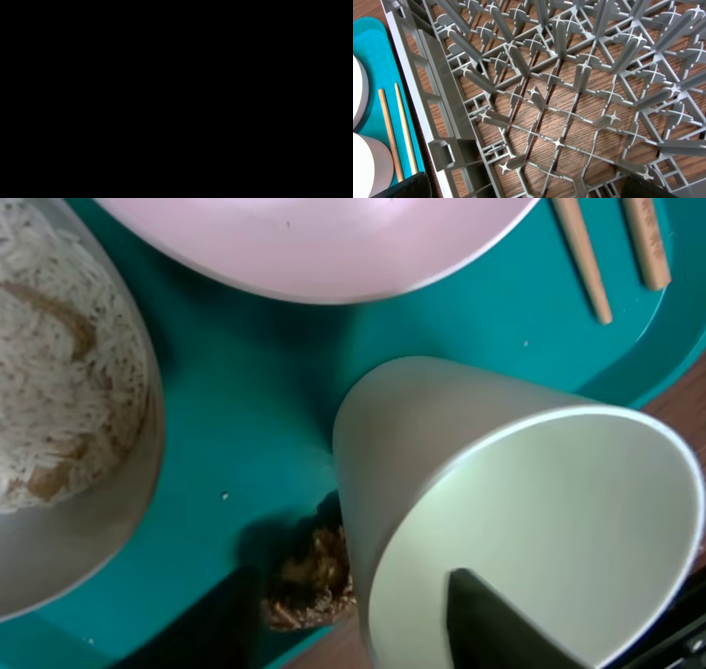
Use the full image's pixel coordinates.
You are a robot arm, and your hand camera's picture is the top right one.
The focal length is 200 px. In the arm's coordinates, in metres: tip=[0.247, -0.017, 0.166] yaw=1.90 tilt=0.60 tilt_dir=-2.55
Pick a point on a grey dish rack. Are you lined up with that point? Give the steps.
Grey dish rack: at (577, 93)
Going straight down, the gripper lands at: (548, 155)
Gap right in the image: about 0.038 m
Gap up in the image: about 0.080 m
Image right, in the arm's axes = (cos(yaw), sin(yaw)) = (cos(1.90), sin(1.90)) = (-0.323, 0.946)
Image up, in the arm's axes = (-sin(yaw), cos(yaw)) = (-0.946, -0.323)
Move = gap right * image right + gap up * image up = 0.038 * (-0.323, 0.946) + 0.080 * (-0.946, -0.323) = (-0.088, 0.010) m
Target = tip + move = (0.247, -0.017) + (-0.088, 0.010) = (0.159, -0.007) m
Length of the move = sqrt((-0.088)^2 + 0.010^2) = 0.089 m
Lined up (within 0.02 m)? 0.089 >= 0.02, so no
